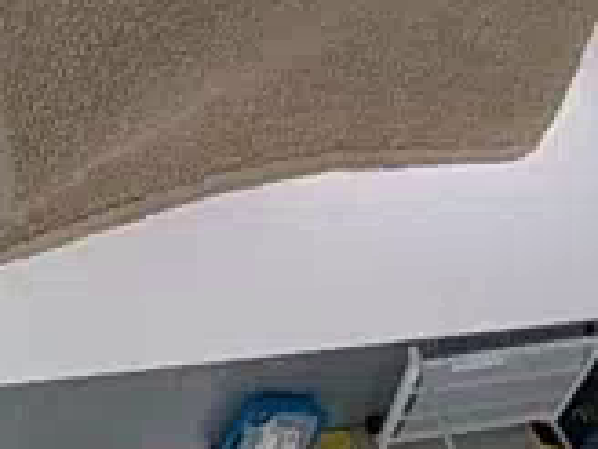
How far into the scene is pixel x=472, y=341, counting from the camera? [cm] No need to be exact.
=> about 210 cm
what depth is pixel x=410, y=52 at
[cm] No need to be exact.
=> about 34 cm
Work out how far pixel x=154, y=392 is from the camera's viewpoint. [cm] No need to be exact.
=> about 192 cm
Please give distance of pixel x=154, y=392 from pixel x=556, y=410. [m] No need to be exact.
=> about 1.18 m
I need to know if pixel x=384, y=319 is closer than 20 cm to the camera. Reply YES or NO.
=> NO
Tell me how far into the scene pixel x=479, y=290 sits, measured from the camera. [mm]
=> about 505 mm
